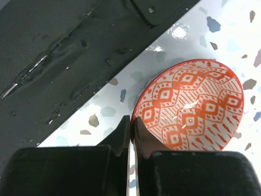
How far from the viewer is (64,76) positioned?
0.168 m

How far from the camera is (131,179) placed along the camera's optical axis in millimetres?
232

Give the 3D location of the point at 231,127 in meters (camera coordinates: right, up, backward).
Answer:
(0.105, -0.030, -0.172)

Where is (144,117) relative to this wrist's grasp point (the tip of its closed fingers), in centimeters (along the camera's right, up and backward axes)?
(1.2, 0.0, -1.7)

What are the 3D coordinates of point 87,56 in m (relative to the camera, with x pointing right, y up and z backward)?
(-0.048, 0.045, -0.165)

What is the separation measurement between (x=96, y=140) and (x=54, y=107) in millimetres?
66

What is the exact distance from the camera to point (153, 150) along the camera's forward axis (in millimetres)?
73

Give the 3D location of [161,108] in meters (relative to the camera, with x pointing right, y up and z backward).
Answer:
(0.031, -0.009, -0.180)

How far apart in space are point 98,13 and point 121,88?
79 mm

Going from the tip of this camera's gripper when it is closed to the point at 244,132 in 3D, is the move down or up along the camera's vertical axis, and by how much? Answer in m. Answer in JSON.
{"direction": "down", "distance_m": 0.031}

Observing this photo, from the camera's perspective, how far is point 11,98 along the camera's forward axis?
6.46 inches

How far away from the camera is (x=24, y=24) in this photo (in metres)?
0.144

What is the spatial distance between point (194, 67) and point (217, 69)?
0.077ft

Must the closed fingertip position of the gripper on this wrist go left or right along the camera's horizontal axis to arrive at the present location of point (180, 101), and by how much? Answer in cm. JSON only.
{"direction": "right", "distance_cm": 5.4}

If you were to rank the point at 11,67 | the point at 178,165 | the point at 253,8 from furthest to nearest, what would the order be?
the point at 253,8 > the point at 11,67 > the point at 178,165

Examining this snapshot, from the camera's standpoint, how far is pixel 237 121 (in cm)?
17.0

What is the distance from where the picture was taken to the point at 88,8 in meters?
0.150

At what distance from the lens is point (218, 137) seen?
17.5 centimetres

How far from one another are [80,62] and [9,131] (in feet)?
0.367

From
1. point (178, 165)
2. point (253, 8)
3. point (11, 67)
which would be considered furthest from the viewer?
point (253, 8)

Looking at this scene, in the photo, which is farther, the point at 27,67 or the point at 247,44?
the point at 247,44

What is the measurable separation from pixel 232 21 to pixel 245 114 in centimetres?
13.2

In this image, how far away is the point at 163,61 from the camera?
0.603 feet

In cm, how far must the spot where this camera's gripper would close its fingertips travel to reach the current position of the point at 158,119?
4.2

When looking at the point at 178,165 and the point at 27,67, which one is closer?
the point at 178,165

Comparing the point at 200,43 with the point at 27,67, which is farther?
the point at 200,43

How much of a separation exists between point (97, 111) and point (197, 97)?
116 millimetres
